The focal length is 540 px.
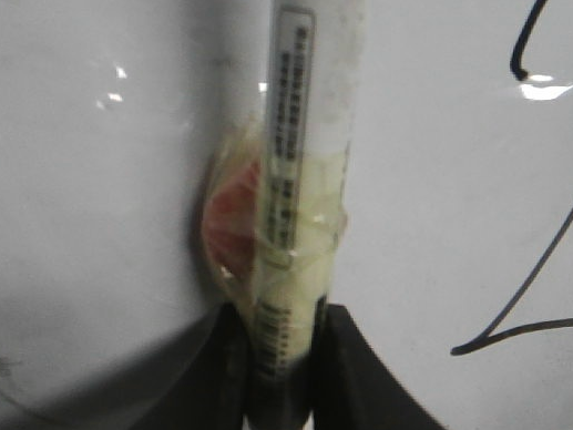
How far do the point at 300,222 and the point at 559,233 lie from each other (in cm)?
10.5

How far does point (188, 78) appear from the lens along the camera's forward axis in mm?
110

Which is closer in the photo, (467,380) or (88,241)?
(88,241)

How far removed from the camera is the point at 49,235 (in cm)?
11.3

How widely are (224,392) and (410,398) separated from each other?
0.027 m

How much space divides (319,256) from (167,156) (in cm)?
4.2

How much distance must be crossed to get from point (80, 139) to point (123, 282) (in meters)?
0.033

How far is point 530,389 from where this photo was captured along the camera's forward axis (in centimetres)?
18.2

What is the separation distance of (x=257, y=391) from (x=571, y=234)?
11.2cm

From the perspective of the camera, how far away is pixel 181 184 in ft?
0.387

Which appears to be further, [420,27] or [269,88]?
[420,27]

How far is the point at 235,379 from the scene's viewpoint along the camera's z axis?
0.088 metres

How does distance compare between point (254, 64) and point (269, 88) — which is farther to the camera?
point (254, 64)

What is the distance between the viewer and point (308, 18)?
0.075m

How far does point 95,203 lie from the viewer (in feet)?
0.372

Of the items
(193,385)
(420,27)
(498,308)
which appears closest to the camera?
(193,385)

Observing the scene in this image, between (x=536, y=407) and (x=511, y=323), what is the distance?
0.127 ft

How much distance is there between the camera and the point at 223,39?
11.0 centimetres

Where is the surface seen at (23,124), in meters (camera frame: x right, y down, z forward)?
(-0.050, -0.017, 0.104)

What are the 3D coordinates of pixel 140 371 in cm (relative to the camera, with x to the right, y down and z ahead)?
(-3.5, 3.7, 13.1)

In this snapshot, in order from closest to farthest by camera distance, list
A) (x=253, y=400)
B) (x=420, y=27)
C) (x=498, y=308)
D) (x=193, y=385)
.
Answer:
1. (x=193, y=385)
2. (x=253, y=400)
3. (x=420, y=27)
4. (x=498, y=308)

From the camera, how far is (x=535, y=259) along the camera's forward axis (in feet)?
0.531

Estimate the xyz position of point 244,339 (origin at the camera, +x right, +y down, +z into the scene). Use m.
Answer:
(-0.008, 0.022, 0.100)
